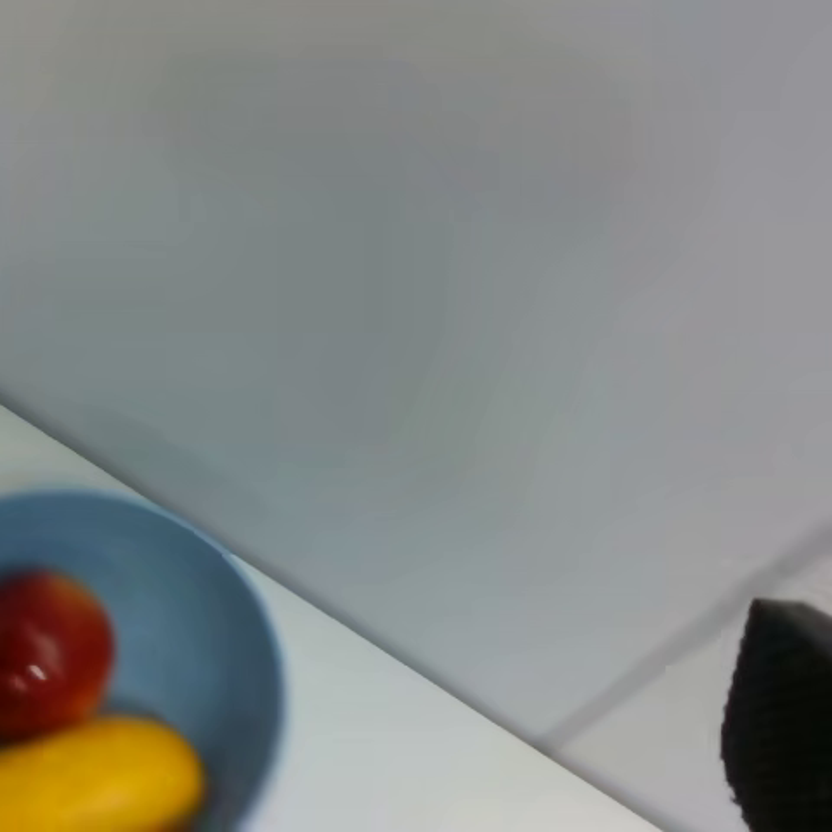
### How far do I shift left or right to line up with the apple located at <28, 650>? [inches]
left by 4.2

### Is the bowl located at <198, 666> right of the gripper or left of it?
left

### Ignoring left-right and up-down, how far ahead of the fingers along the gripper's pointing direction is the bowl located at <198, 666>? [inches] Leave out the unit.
12.3

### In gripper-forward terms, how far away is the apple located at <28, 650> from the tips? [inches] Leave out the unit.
10.8

